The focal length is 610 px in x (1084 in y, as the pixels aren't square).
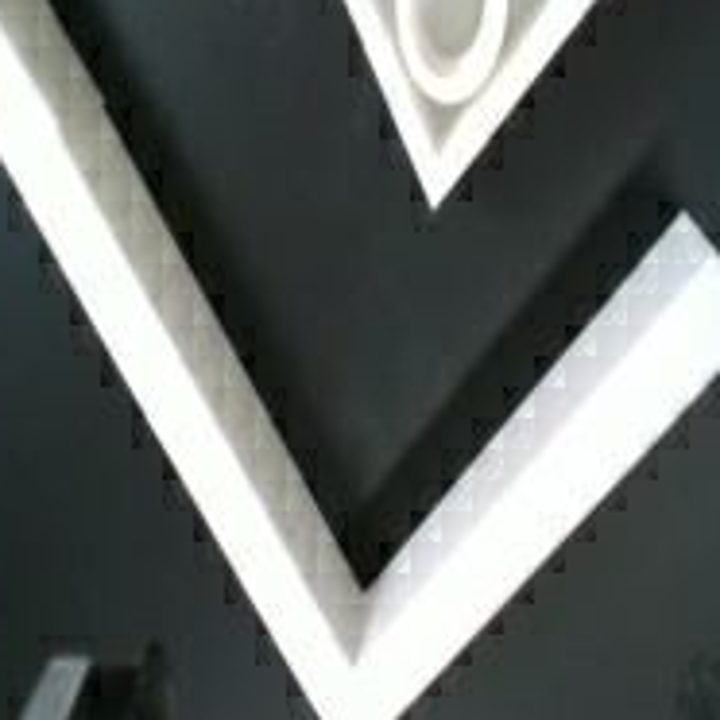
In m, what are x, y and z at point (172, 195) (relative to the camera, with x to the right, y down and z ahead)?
(-0.071, -0.035, 0.237)

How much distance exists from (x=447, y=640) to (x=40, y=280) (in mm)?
180

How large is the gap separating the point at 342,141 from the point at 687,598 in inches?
6.74

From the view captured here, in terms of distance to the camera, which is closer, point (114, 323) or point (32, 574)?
point (114, 323)

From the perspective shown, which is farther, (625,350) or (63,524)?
(63,524)

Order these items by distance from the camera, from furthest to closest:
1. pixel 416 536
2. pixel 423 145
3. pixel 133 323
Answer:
pixel 416 536 → pixel 133 323 → pixel 423 145

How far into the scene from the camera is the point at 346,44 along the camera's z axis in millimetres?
216

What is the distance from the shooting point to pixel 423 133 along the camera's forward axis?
187 millimetres

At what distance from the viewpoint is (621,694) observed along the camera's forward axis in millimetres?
255

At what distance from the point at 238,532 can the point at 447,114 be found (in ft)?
0.376

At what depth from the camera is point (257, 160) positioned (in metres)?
0.229

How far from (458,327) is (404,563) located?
0.193ft

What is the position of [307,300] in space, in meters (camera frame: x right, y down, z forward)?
(-0.020, -0.013, 0.238)

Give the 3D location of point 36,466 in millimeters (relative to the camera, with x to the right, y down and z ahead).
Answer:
(-140, 26, 271)

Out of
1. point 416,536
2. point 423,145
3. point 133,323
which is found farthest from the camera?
point 416,536

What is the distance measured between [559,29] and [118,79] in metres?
0.156

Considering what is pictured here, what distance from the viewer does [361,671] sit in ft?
0.773

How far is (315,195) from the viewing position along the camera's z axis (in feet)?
0.750

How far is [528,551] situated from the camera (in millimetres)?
214

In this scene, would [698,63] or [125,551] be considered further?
[125,551]

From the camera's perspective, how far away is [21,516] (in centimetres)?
27.8

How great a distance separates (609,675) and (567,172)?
0.124 meters

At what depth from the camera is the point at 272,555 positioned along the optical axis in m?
0.231
